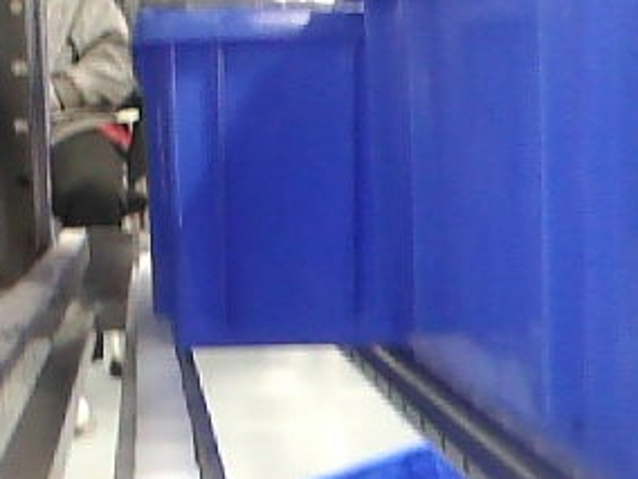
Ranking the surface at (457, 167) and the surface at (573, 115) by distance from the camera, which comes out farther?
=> the surface at (457, 167)
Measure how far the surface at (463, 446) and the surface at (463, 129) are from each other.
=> 0.126 m
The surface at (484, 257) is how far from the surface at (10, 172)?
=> 0.544 m
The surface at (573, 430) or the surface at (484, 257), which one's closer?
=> the surface at (573, 430)
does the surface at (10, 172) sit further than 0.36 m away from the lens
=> yes
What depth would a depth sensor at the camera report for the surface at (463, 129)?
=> 0.450 m
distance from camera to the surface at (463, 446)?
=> 0.458 m
